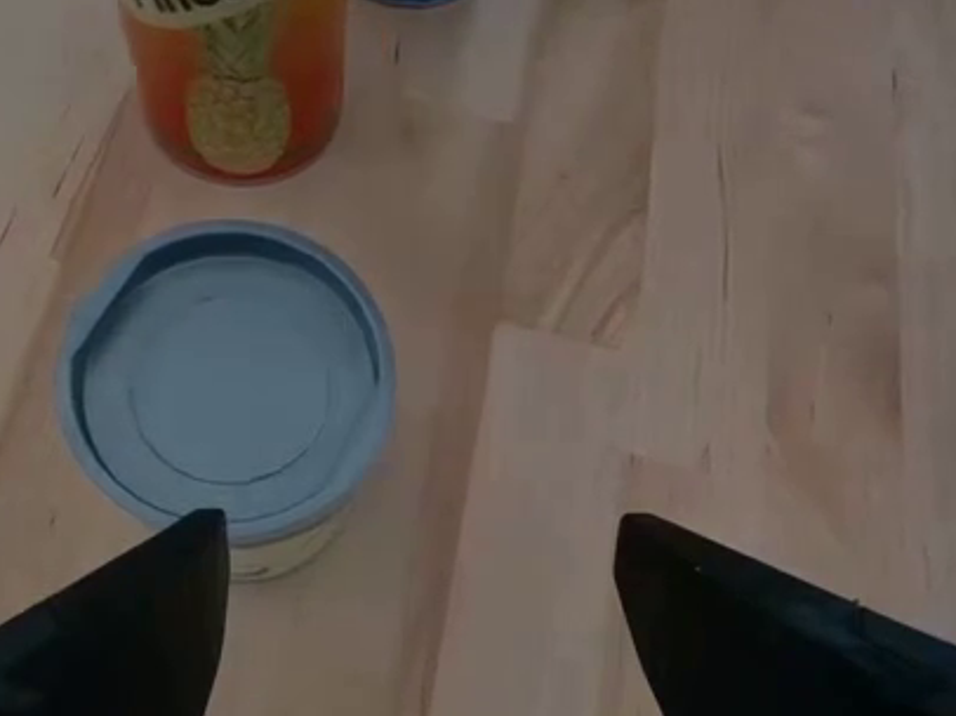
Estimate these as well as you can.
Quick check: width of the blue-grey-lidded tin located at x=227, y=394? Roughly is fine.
I'd estimate 6 centimetres.
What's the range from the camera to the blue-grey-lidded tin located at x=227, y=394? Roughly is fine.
16 centimetres or so.
